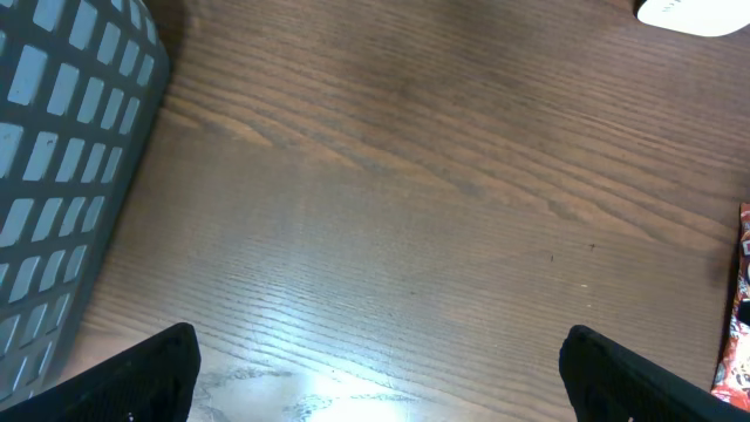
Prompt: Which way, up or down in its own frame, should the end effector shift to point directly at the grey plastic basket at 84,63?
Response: up

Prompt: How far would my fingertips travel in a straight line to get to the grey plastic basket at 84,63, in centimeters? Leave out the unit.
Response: 22.1

